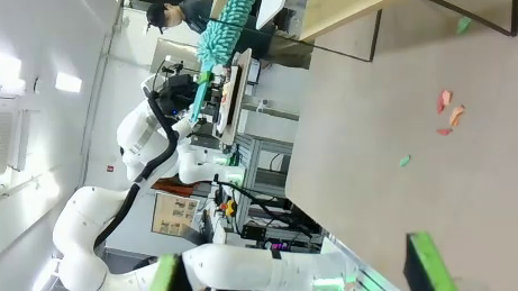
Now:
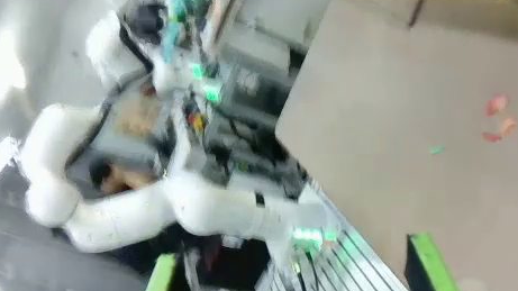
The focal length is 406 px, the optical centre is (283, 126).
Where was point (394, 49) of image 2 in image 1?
[363, 85]
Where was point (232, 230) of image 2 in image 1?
[256, 290]
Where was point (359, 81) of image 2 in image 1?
[341, 123]
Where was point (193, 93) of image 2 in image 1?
[220, 183]
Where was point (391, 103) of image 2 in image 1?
[368, 133]
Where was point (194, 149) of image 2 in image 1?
[230, 235]
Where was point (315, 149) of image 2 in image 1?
[317, 197]
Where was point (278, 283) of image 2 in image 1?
out of view
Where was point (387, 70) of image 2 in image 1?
[360, 105]
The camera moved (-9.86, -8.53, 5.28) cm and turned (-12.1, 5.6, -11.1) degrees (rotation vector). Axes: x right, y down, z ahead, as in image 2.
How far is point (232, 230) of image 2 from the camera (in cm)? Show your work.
Match in image 1: (256, 290)
Lens distortion: too large to triangulate
Depth by eye ~ 92.3 cm
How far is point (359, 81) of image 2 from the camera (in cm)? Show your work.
Match in image 1: (341, 123)
Lens distortion: small
Without the rotation = (341, 123) rotated by (12.1, -5.6, 11.1) degrees = (310, 44)
Disparity in x = 310 - 359 = -49 px
Pixels from centre = 310 - 283 = 27 px
Depth = (focal length * move right - pixels from centre * move ahead) / disparity = (406 * (-9.86) - 27 * 5.28) / (-49) = (-4003.16 - 142.56) / (-49) = -4145.72 / (-49) = 84.6 cm
